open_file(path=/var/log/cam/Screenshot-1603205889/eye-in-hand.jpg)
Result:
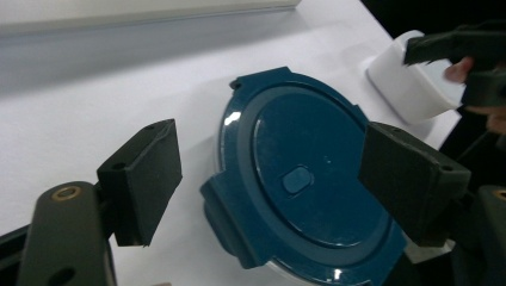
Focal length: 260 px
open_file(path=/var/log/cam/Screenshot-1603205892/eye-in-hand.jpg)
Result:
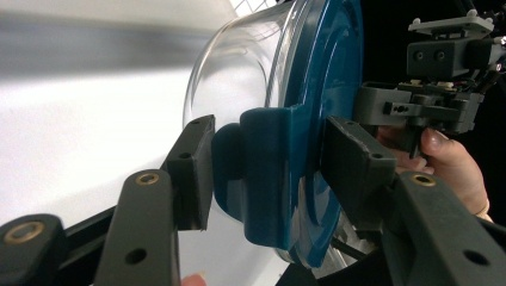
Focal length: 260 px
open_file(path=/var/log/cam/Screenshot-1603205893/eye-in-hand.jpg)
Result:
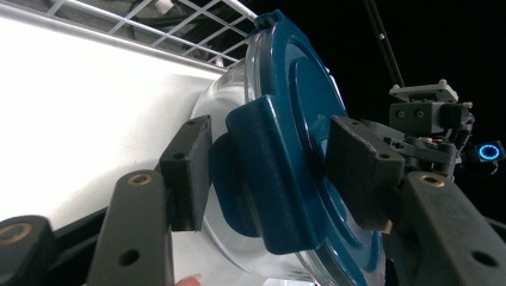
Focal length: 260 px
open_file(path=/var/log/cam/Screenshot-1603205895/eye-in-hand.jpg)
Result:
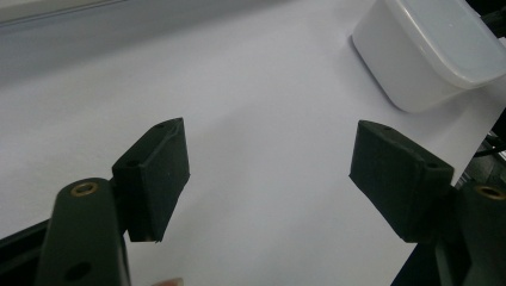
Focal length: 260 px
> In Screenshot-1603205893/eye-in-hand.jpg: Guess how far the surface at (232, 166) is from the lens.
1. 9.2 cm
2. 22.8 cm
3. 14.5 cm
1
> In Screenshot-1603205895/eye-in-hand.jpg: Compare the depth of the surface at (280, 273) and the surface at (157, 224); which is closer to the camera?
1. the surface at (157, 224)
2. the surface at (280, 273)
1
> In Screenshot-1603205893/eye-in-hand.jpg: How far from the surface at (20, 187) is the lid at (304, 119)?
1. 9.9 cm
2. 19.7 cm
1
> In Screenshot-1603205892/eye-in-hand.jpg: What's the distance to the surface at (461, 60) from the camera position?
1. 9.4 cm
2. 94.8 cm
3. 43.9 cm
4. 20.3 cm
4
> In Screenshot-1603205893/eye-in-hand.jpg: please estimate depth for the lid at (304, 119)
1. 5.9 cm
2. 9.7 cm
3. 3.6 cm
2
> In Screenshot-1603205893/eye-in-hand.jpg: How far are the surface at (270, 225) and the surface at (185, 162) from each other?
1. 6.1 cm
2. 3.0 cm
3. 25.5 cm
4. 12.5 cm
2
